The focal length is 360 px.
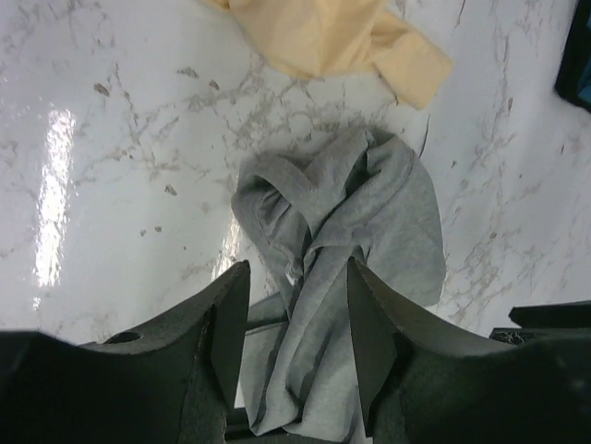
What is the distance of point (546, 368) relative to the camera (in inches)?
1.35

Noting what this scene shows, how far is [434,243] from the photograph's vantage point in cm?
36.0

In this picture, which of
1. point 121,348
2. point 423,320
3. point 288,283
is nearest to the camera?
point 121,348

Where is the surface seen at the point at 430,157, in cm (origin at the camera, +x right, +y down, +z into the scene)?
(14.0, -7.1, 39.0)

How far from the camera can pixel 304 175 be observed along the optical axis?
0.296 m

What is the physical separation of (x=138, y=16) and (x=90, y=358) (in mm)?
277

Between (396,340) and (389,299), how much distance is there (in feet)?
0.091

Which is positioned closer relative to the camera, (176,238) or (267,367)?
(176,238)

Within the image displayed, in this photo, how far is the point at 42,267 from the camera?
269 millimetres

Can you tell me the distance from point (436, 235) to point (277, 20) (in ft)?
0.795

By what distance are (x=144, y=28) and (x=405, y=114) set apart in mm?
244

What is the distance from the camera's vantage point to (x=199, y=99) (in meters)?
0.281

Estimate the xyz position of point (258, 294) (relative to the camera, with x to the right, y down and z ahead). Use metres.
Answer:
(-0.041, 0.069, 0.350)

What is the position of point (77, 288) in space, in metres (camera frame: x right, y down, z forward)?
(-0.176, 0.051, 0.283)

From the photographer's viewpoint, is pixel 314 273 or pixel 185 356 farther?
pixel 314 273

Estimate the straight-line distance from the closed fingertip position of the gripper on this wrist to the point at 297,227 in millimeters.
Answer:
175

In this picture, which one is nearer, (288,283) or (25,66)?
(25,66)

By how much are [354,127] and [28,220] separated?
27.5 centimetres

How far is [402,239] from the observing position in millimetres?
334

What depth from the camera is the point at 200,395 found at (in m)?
0.079

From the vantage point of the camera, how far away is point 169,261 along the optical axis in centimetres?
30.7

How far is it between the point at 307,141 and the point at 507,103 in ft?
0.841

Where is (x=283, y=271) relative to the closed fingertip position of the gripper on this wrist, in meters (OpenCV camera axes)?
(-0.015, 0.026, 0.189)

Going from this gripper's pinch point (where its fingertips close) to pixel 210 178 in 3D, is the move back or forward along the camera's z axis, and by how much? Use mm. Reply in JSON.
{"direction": "forward", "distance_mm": 152}

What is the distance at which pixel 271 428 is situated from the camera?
1.204 ft

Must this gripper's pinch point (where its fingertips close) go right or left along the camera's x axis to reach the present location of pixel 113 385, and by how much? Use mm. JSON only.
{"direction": "left", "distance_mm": 24}

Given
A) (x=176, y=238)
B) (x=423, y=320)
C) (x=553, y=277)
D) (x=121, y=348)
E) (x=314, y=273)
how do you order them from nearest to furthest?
1. (x=121, y=348)
2. (x=423, y=320)
3. (x=176, y=238)
4. (x=314, y=273)
5. (x=553, y=277)
